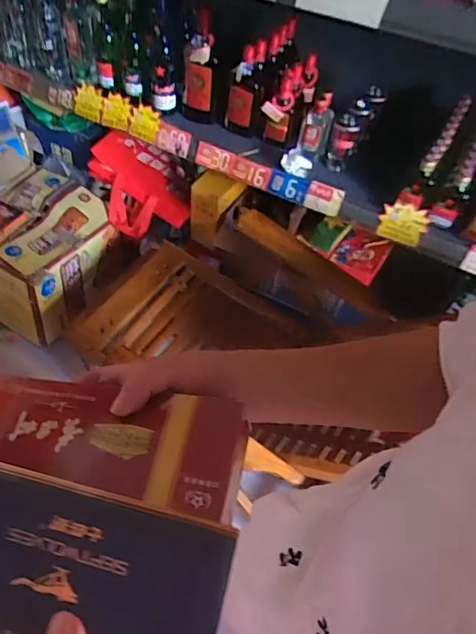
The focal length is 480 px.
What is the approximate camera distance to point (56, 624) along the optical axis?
0.655ft

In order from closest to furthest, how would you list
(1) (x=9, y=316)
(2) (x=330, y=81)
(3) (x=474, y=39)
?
(3) (x=474, y=39)
(2) (x=330, y=81)
(1) (x=9, y=316)

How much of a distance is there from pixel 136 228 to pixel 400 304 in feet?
2.761

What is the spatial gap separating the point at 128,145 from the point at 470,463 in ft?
5.295

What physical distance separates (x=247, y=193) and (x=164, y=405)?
1222mm

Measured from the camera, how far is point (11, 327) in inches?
62.50

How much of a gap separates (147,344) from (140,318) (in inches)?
3.14

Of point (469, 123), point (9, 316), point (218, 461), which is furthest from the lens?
point (9, 316)

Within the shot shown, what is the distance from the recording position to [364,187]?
4.576 feet

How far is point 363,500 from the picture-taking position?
30.8 centimetres

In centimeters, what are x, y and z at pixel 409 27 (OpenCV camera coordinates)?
(27.5, -47.7, 96.8)

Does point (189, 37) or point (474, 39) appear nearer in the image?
point (474, 39)

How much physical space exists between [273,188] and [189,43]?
39.3 centimetres

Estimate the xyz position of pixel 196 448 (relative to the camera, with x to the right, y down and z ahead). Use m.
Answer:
(-0.030, 0.090, 0.311)

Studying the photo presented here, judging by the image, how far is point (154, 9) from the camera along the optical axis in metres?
1.305

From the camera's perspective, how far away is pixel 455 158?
1187mm

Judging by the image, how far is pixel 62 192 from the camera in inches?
62.22

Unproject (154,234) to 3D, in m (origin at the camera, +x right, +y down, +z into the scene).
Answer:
(-0.294, -0.259, 1.641)

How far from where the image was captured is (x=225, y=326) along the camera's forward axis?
1.446 meters

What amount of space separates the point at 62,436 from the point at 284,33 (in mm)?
1176

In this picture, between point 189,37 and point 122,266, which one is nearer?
point 189,37

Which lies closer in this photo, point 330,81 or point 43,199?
point 330,81

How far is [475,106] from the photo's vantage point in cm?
125.8
